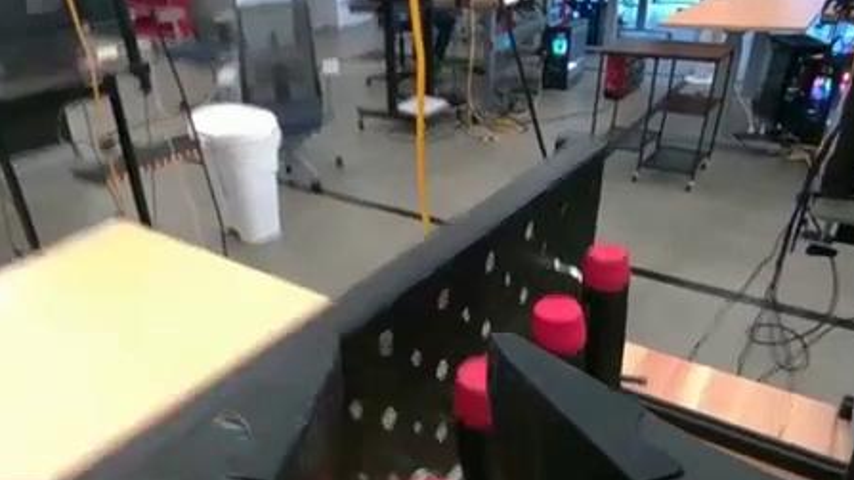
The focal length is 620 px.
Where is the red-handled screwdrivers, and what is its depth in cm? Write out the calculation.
Pixel: (555, 320)
Opposite edges: (532, 329), (587, 332)
Apparent size = sqrt((587 - 532)**2 + (332 - 329)**2) = 55 px
Actual size ~ 1.5 cm
Depth = focal length * actual size / apparent size = 620 * 1.5 / 55 = 16.9 cm
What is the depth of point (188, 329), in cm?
110.9
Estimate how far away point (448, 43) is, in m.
5.056
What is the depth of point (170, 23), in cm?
432.7
